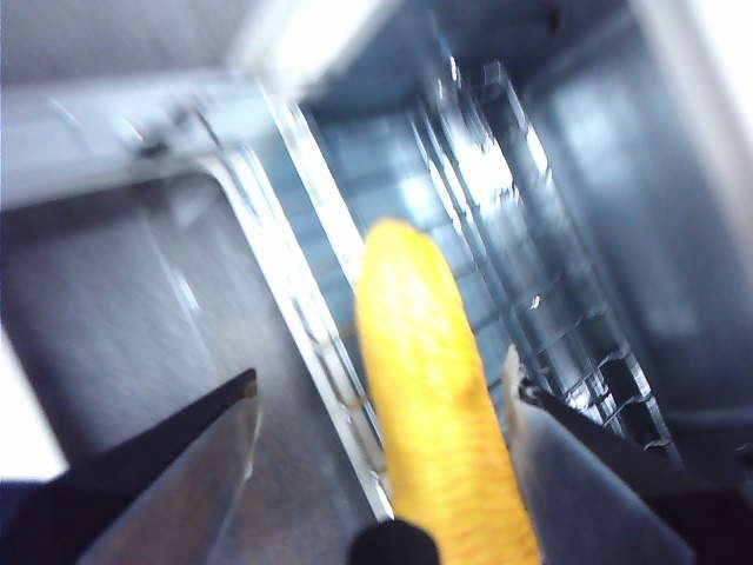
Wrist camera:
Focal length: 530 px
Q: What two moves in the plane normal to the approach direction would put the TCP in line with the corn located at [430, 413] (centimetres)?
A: right by 1.0 cm, down by 0.1 cm
